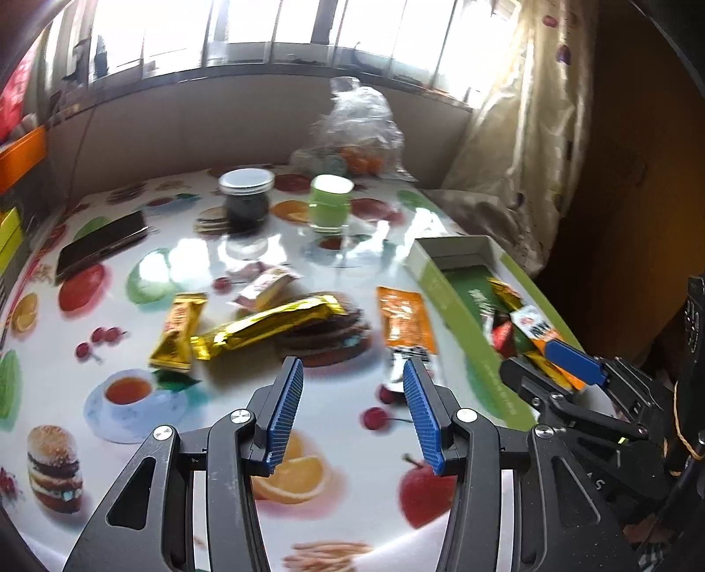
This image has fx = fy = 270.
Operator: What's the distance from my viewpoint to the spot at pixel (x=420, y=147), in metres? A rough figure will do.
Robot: 0.65 metres.
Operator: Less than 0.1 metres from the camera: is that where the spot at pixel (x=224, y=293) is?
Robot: No.
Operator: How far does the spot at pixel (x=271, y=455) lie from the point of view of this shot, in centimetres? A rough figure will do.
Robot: 7 centimetres.
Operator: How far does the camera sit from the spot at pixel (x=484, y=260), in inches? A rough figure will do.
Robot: 15 inches.
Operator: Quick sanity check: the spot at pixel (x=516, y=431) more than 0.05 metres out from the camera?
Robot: Yes.
